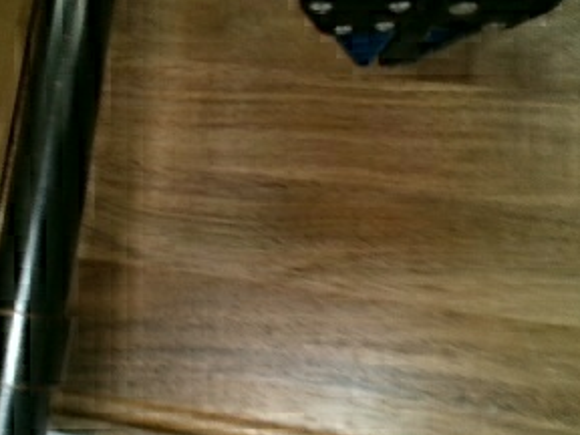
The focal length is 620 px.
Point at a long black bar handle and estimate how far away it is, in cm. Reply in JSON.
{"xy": [21, 319], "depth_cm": 17.0}
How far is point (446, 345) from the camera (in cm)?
22.5
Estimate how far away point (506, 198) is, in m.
0.233
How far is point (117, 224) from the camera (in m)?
0.248
